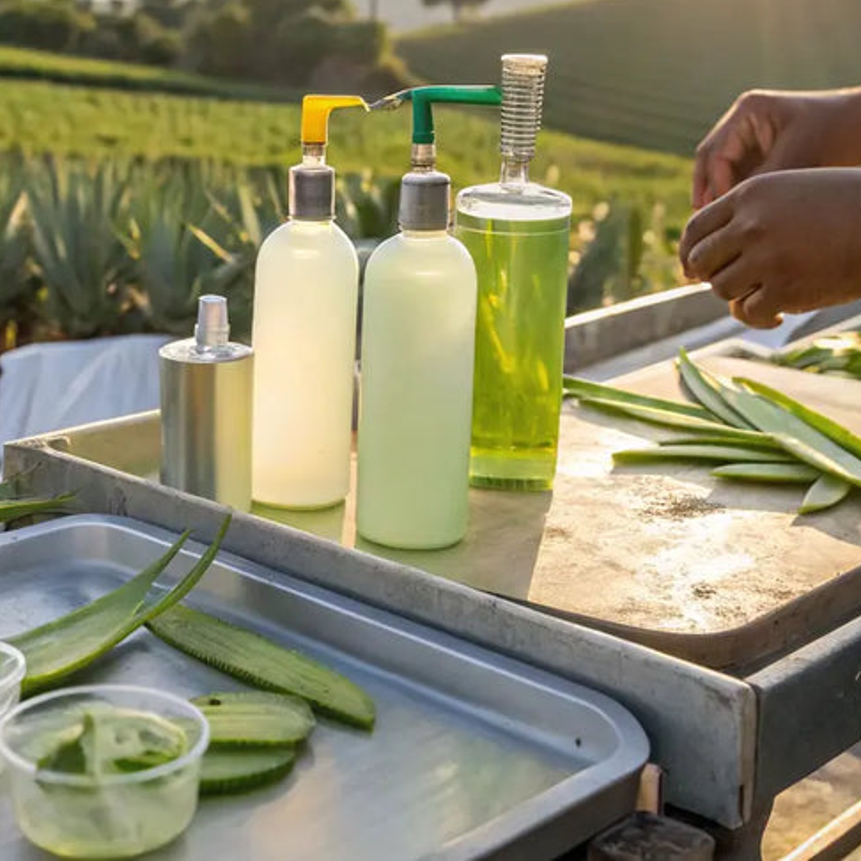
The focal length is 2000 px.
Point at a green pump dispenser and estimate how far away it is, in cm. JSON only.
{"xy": [418, 355], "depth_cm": 90.1}
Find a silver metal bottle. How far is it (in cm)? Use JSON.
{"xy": [206, 410], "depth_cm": 94.3}
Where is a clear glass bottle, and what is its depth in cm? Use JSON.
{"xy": [518, 296], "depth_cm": 98.3}
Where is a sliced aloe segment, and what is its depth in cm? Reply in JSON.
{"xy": [264, 665], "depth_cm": 82.7}
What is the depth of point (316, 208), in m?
0.914
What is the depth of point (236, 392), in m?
0.946
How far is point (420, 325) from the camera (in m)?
0.894
